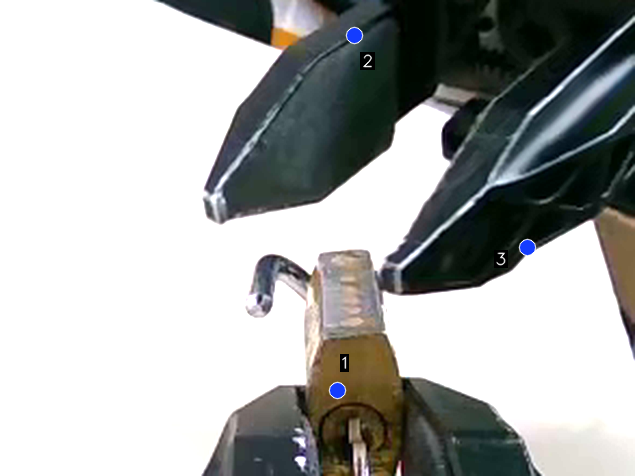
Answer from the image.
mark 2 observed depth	160 mm
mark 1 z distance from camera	96 mm
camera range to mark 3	138 mm
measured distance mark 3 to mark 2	52 mm
